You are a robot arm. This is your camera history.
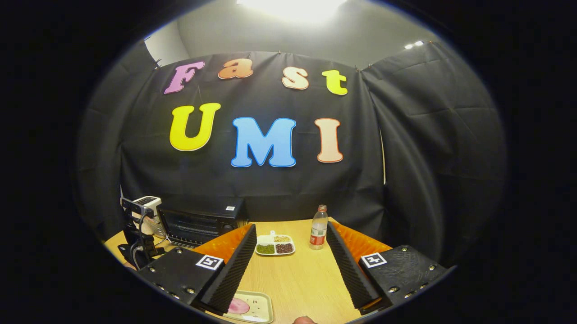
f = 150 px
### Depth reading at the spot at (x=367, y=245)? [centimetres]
8.3 cm

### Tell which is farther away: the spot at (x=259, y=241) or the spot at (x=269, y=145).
the spot at (x=269, y=145)

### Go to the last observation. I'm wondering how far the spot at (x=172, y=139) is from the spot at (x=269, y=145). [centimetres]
52.9 cm

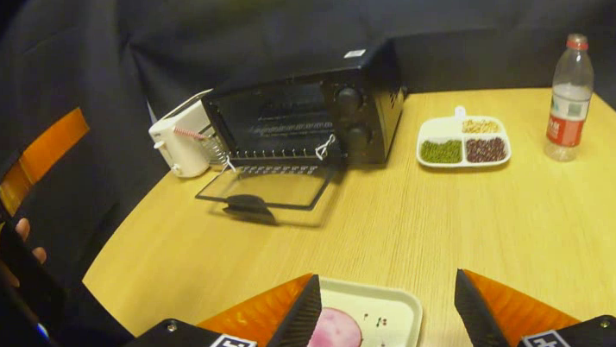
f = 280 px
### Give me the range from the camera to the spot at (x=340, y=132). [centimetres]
44.4 cm

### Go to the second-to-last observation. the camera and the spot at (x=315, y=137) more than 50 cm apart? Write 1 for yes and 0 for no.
1

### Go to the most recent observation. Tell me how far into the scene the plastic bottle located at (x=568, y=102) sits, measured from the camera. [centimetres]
22.2 cm

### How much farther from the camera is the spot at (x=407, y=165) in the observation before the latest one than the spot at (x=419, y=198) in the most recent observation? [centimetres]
25.2 cm

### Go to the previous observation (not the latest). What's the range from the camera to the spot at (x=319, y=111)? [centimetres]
72.0 cm

